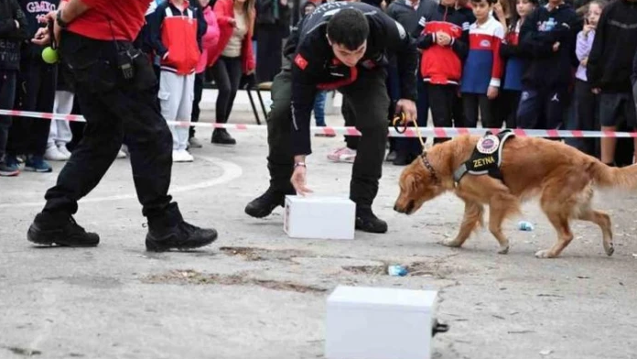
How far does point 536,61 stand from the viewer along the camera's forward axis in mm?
14608

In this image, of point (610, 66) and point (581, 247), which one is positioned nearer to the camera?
point (581, 247)

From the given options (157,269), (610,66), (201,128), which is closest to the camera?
(157,269)

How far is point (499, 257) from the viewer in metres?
9.12

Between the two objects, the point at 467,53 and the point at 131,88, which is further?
the point at 467,53

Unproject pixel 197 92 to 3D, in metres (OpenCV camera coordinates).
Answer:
(-1.48, -1.05, 17.66)

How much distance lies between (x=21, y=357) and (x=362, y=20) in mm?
4136

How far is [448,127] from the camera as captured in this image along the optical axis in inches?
607

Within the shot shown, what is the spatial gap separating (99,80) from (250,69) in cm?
1024

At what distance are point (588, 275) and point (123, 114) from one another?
2874 millimetres

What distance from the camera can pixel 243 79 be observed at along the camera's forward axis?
18997 millimetres

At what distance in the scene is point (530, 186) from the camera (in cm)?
939

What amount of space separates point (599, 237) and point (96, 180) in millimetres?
3835

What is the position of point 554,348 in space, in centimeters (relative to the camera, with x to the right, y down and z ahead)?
(102, 73, 627)

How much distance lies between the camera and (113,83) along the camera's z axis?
813 cm

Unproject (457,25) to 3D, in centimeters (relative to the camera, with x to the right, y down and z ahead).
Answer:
(150, -167, 1569)

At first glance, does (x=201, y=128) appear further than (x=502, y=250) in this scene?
Yes

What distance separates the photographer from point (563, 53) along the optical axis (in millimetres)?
14465

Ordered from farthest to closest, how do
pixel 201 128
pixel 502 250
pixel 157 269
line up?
pixel 201 128
pixel 502 250
pixel 157 269

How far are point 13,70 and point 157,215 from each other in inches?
206

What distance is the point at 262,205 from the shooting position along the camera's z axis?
33.8ft

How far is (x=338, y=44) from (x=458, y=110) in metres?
7.22

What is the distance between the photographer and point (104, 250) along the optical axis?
8.47 metres
